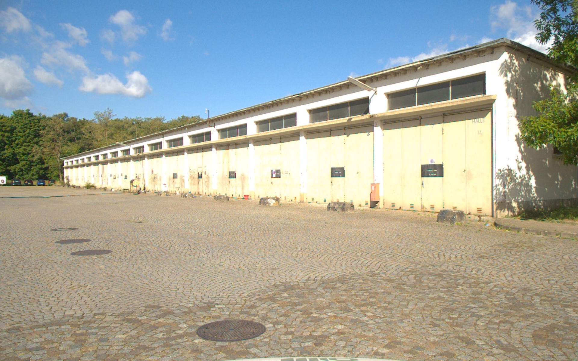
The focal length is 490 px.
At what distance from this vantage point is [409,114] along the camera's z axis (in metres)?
19.8

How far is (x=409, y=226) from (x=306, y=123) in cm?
1252

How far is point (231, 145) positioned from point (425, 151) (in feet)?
58.8

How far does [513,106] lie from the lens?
53.5 feet

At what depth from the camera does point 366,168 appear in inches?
876

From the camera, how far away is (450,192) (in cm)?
1825

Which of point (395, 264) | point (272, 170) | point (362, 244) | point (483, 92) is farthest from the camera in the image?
point (272, 170)

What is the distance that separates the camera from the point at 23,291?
665 centimetres

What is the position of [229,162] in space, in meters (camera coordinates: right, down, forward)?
(-4.53, -1.02, 34.48)

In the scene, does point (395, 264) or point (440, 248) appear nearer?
point (395, 264)

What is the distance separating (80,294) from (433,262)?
5.98m

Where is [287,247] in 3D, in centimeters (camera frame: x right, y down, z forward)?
(-13, 151, 1110)

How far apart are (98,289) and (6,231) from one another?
32.9 ft

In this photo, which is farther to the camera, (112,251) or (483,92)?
(483,92)

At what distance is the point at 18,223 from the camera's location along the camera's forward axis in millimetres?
17617

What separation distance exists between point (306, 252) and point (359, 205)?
1261 cm

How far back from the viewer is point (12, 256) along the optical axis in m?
10.0

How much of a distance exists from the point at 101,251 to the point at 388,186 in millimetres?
13272

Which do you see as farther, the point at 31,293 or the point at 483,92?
the point at 483,92

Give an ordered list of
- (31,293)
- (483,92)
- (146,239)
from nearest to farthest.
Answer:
1. (31,293)
2. (146,239)
3. (483,92)

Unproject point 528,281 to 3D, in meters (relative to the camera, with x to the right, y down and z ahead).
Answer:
(3.45, 1.46, 7.14)

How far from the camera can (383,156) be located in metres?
21.3

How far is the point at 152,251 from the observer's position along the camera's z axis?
10540 millimetres
